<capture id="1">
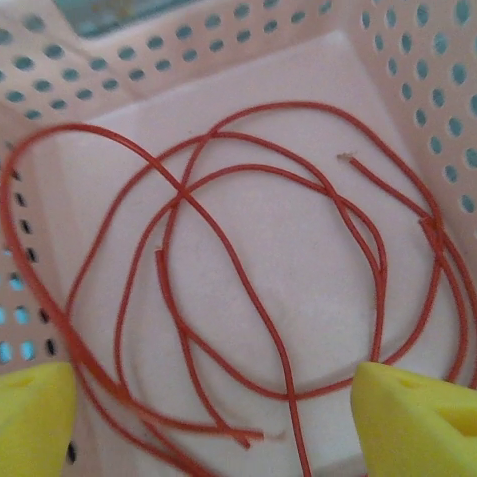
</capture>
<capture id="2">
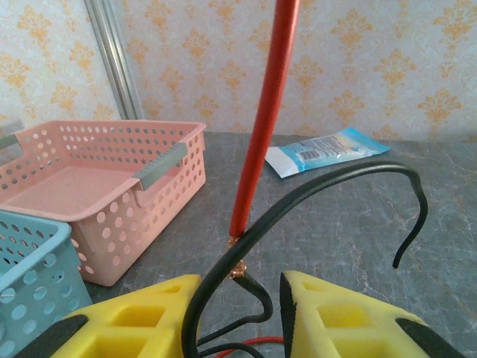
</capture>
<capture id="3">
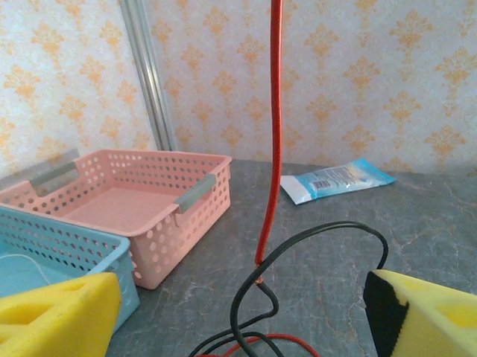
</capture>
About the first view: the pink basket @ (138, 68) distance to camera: 199 mm
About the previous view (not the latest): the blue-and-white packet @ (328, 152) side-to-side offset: Right 127 mm
